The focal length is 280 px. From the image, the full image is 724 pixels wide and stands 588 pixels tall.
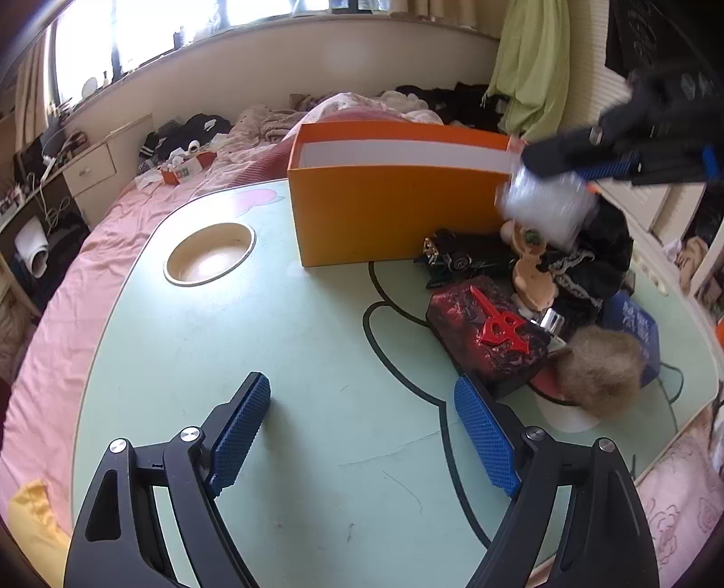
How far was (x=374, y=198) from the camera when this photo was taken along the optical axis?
14.5 centimetres

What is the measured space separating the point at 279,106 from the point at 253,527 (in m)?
1.450

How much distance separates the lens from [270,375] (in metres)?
0.129

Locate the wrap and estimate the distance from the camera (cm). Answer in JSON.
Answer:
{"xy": [545, 210], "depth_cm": 9.7}

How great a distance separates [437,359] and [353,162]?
198mm

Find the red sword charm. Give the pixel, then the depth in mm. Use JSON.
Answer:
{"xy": [495, 321], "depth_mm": 115}

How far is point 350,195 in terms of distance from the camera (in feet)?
0.465

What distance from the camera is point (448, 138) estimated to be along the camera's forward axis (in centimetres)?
23.6

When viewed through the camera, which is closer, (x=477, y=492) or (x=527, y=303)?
(x=477, y=492)

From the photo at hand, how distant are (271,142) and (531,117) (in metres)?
0.980

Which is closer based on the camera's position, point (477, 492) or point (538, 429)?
point (538, 429)

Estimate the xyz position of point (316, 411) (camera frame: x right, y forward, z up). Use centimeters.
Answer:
(-1.9, 11.7, -4.9)

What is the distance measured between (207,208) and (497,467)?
0.309m

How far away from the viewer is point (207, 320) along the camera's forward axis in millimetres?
152

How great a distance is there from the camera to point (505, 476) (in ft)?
0.197

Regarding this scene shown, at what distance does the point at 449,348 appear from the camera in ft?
0.429

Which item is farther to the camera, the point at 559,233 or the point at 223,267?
the point at 223,267

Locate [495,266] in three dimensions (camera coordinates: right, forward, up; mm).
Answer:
(82, 154, 22)

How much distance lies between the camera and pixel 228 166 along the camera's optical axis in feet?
2.450
